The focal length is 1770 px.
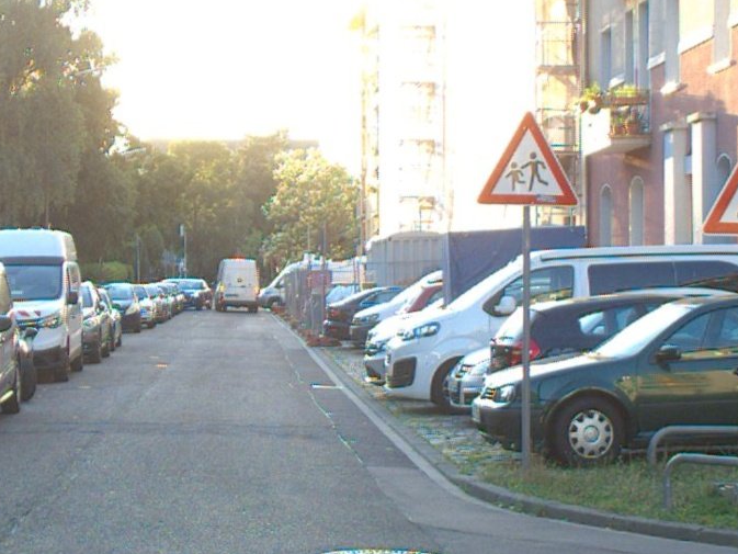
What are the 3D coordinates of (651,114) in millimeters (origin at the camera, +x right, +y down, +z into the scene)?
(6082, -3349, 38553)

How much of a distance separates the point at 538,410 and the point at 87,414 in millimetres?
7805

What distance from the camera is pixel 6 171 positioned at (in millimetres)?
58268

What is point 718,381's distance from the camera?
15248 mm

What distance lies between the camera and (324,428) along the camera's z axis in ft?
66.5

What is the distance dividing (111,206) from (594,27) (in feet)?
127

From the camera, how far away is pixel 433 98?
2572 inches

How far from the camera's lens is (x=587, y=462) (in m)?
14.8

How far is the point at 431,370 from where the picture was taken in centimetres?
2205

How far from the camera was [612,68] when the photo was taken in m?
42.7

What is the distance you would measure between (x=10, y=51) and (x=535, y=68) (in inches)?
883

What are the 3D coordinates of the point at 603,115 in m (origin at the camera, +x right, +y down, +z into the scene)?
(5.26, -3.47, 40.17)

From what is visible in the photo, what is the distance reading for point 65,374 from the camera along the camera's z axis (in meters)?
28.3

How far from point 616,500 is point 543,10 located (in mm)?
31651

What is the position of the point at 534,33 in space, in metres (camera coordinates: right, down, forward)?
(4.02, -5.65, 43.32)

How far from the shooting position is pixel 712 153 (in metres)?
32.5
